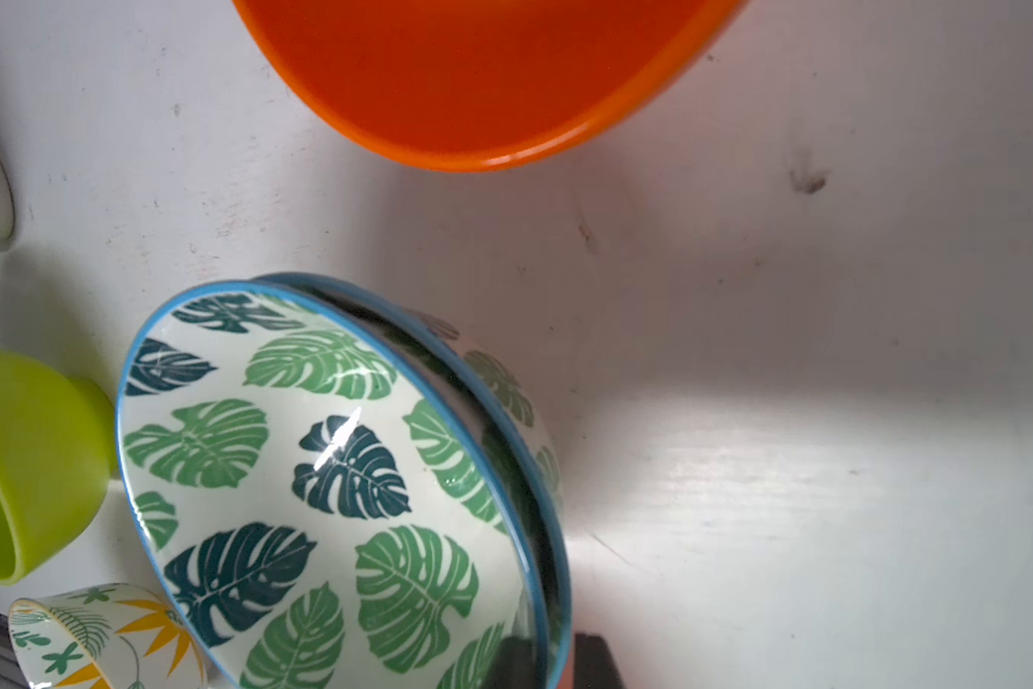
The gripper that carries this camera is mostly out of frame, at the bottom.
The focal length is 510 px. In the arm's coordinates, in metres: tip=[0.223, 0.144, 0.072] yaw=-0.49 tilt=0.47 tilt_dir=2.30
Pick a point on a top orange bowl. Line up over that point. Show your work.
Top orange bowl: at (469, 45)
Going straight down, the gripper lands at: (551, 663)
Offset right in the picture ≈ -0.034 m
Offset up in the picture ≈ 0.106 m
Picture right, in the arm's axes = (cos(yaw), sin(yaw)) = (cos(-0.49), sin(-0.49)) = (0.882, -0.471)
Picture up, in the arm's axes = (-sin(yaw), cos(yaw)) = (0.471, 0.882)
Move = offset right × picture right + offset up × picture up = -0.034 × (0.882, -0.471) + 0.106 × (0.471, 0.882) = (0.020, 0.110) m
Goal = tip + move = (0.223, 0.144) + (0.020, 0.110) = (0.243, 0.254) m
Distance to move = √(0.020² + 0.110²) = 0.112 m
Lined up before the move (within 0.02 m)? 0.112 ≥ 0.02, so no
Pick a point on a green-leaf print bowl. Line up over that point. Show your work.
Green-leaf print bowl: at (307, 477)
Going straight down, the gripper lands at: (551, 663)
Offset right in the picture ≈ -0.098 m
Offset up in the picture ≈ 0.000 m
Picture right, in the arm's axes = (cos(yaw), sin(yaw)) = (cos(-0.49), sin(-0.49)) = (0.882, -0.471)
Picture up, in the arm's axes = (-sin(yaw), cos(yaw)) = (0.471, 0.882)
Move = offset right × picture right + offset up × picture up = -0.098 × (0.882, -0.471) + 0.000 × (0.471, 0.882) = (-0.086, 0.046) m
Goal = tip + move = (0.223, 0.144) + (-0.086, 0.046) = (0.137, 0.190) m
Distance to move = √((-0.086)² + 0.046²) = 0.098 m
Lined up before the move (within 0.02 m)? 0.098 ≥ 0.02, so no
